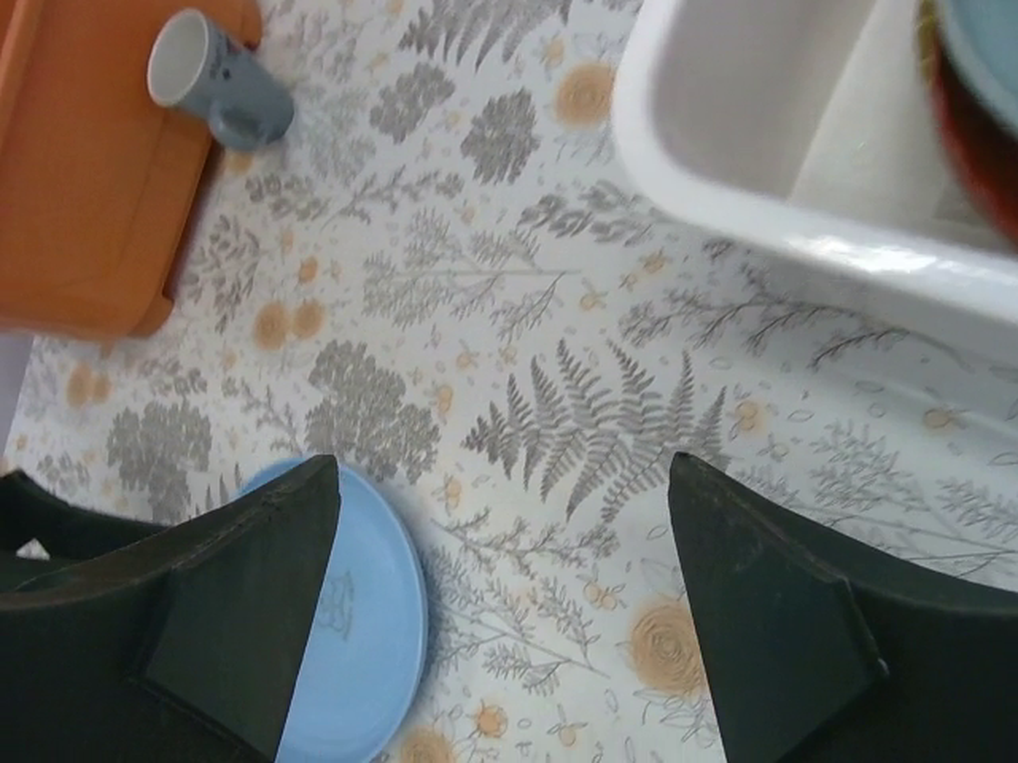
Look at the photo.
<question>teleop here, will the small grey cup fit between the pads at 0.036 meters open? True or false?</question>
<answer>false</answer>
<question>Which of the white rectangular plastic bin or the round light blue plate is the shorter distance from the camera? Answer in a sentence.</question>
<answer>When the white rectangular plastic bin and the round light blue plate are compared by distance to the camera, the closer is the white rectangular plastic bin.</answer>
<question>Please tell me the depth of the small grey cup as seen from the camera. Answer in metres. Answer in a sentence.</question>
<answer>From where the picture was taken, the small grey cup is about 0.438 meters away.</answer>
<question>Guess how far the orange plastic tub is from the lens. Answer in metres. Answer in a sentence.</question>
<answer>The orange plastic tub lies at roughly 0.449 meters from the camera.</answer>
